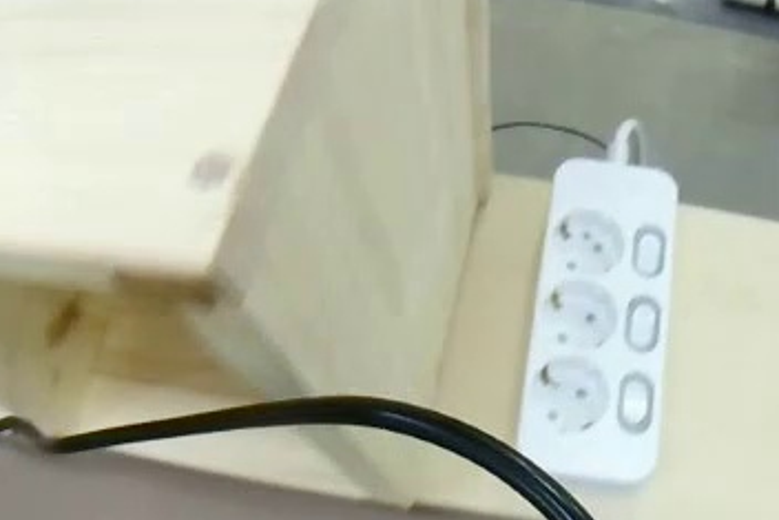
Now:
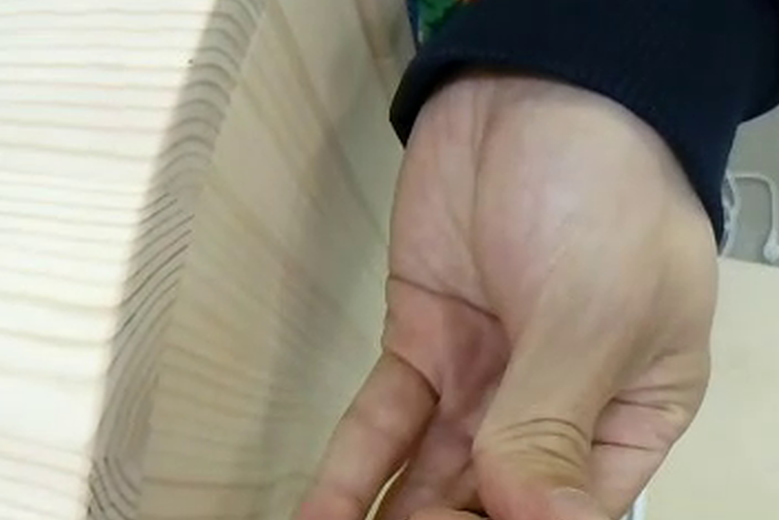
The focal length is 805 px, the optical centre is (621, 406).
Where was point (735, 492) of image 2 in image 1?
[743, 404]
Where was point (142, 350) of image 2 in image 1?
out of view
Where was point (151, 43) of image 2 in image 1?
out of view
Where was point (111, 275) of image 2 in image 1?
out of view
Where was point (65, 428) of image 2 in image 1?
out of view
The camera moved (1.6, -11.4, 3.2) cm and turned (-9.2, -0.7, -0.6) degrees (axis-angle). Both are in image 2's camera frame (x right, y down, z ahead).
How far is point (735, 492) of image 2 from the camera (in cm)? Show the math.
Match in image 1: (743, 404)
Lens distortion: small
Without the rotation = (743, 404) rotated by (9.2, 0.7, 0.6) degrees = (755, 275)
Shift in y = 275 - 492 = -217 px
Pixels from centre = 275 - 406 = -131 px
Depth = (focal length · move down - pixels from centre · move ahead) / shift = (805 · (-11.4) - (-131) · 3.2) / (-217) = (-9177 - (-419.2)) / (-217) = -8757.8 / (-217) = 40.4 cm
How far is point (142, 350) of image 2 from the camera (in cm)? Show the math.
Match in image 1: out of view, so can't triangulate
Depth ≈ 11.0 cm
